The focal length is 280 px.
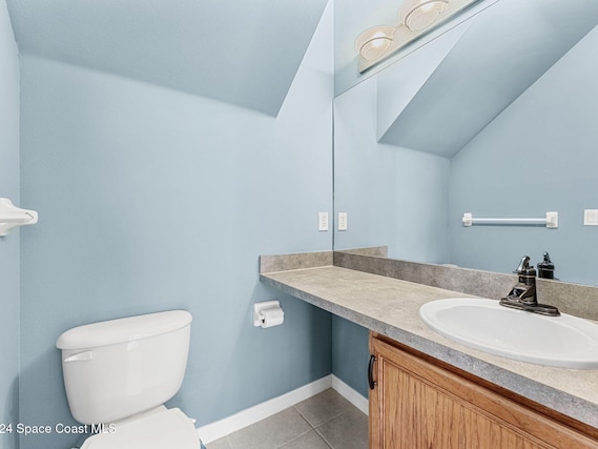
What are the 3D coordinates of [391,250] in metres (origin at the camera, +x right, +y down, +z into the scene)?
(0.52, 0.15, 1.54)

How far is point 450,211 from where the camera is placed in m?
1.28

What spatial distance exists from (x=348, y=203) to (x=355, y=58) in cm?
92

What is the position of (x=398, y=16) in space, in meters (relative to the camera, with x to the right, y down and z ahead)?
(0.55, -1.13, 1.49)

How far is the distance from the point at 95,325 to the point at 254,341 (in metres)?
0.78

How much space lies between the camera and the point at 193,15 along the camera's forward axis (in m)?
1.17

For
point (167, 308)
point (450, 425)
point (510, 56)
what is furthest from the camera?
point (167, 308)

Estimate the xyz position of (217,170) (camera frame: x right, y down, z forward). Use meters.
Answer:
(-0.42, -0.28, 1.48)

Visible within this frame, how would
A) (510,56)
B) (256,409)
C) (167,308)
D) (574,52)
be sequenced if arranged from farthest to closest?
(256,409), (167,308), (510,56), (574,52)

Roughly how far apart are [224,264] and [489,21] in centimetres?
166

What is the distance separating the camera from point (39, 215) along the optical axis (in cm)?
112

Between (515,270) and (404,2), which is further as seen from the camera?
(404,2)

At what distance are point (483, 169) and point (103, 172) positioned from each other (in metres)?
1.63

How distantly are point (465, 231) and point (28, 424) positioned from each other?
195cm

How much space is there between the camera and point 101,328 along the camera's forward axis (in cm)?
114

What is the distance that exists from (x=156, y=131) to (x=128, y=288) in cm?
73

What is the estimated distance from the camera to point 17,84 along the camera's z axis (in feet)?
3.50

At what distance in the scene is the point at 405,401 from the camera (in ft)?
2.83

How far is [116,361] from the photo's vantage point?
1.09 metres

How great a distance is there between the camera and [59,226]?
3.80 ft

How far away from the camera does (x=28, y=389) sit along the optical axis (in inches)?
44.4

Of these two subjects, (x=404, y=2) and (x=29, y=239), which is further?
(x=404, y=2)
